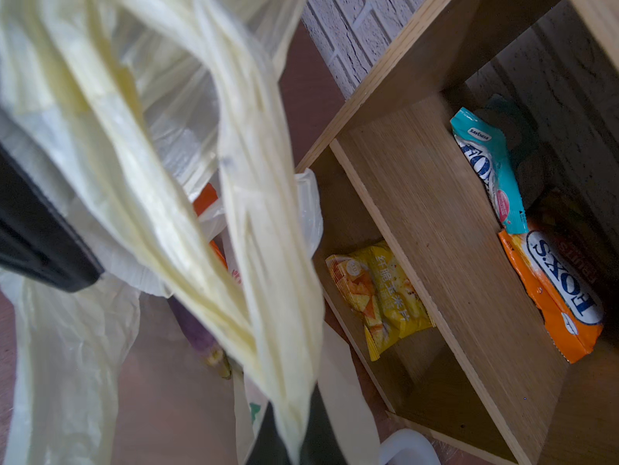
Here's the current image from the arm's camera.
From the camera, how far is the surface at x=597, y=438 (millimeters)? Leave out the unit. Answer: 223
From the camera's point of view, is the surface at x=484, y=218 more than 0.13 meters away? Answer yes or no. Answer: yes
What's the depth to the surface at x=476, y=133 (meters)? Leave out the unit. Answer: 0.279
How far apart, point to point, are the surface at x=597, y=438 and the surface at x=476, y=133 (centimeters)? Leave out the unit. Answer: 25.8
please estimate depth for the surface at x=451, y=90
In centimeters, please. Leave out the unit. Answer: 34.1
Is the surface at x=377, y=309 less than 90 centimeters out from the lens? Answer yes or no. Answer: yes
